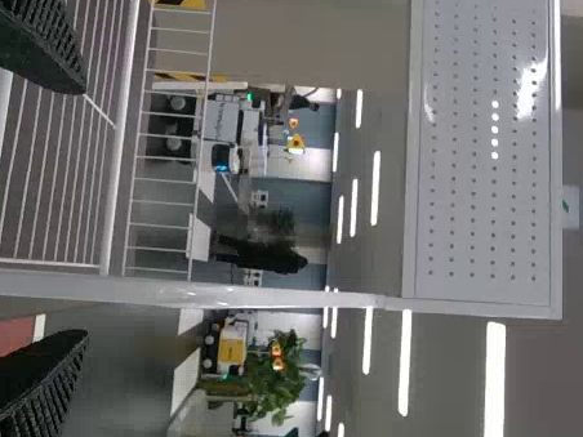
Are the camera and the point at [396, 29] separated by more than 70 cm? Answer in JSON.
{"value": true}
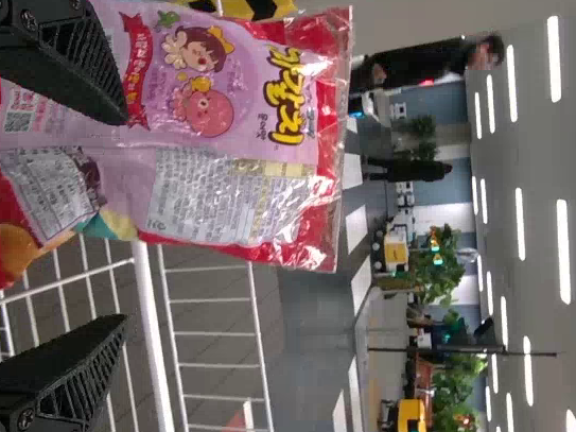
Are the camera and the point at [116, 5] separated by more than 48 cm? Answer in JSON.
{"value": false}
